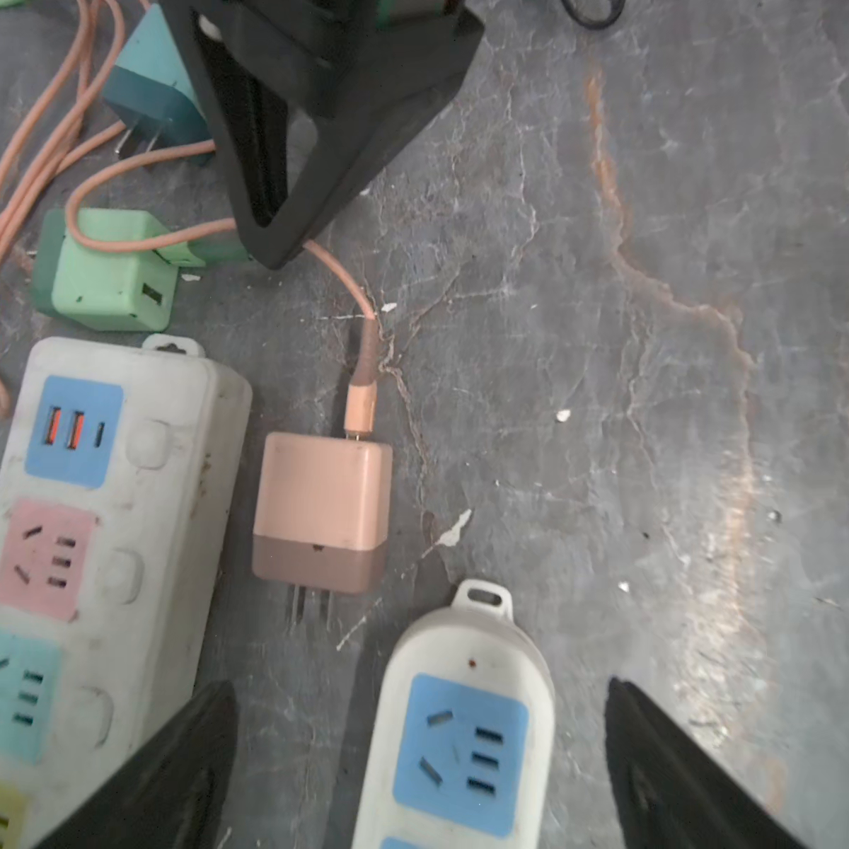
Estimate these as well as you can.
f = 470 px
Query: From the fingertips, how far forward (along the gripper axis) is the green plug block seen at x=103, y=290?
Result: ~12.4 centimetres.
Query: What left-right and up-down translation of the end effector aligns it with the green plug block seen at x=103, y=290, leaving depth alone?
Result: 11.9 centimetres left, 5.2 centimetres up.
Query: Robot, is the white power strip seen at x=75, y=656 under 6 centimetres from your finger tips?
Result: No.
